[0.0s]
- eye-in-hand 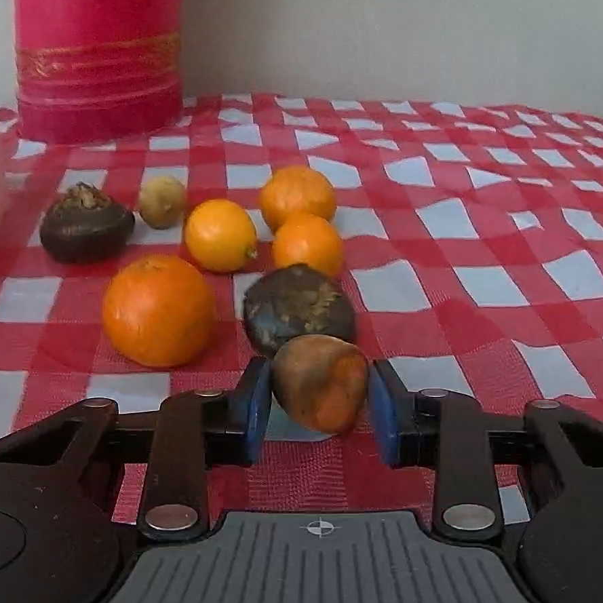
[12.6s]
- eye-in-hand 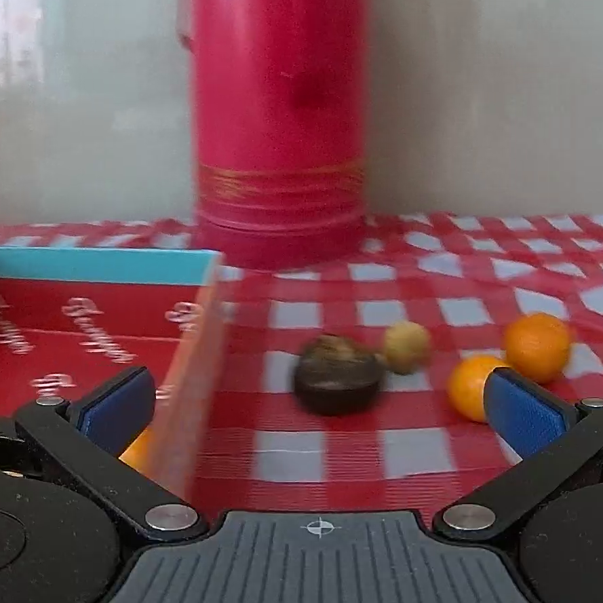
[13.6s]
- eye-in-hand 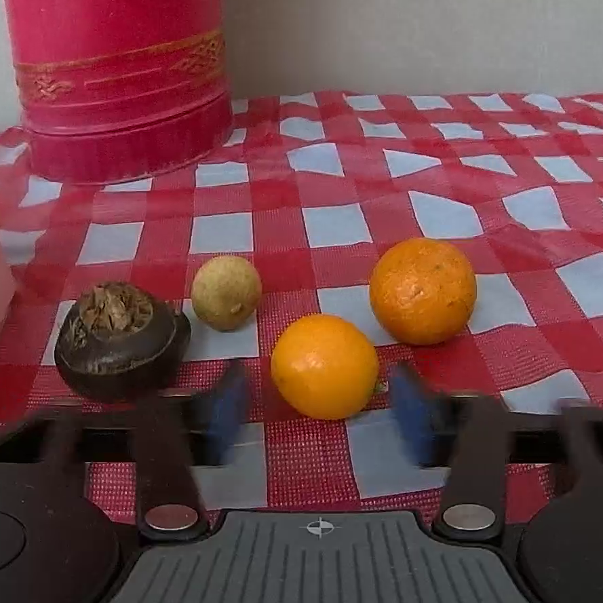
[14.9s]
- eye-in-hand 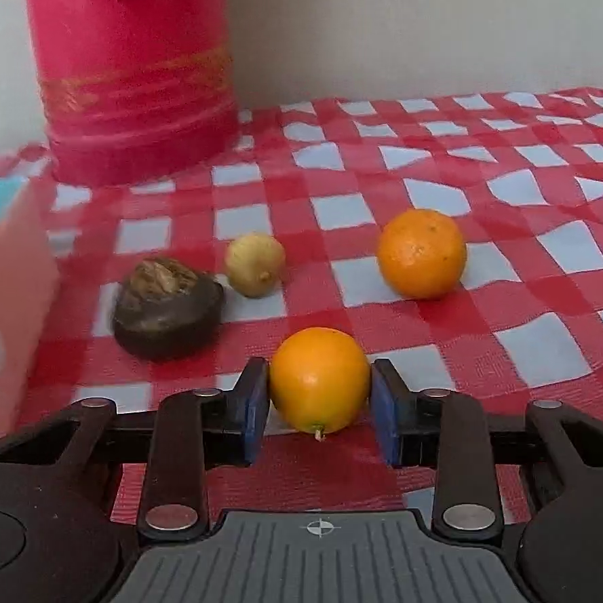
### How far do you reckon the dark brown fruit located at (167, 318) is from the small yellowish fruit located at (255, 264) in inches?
1.8 inches

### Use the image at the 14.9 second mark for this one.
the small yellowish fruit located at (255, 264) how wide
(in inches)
1.0 inches

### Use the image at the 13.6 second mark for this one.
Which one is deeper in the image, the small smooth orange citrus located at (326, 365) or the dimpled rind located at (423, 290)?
the dimpled rind

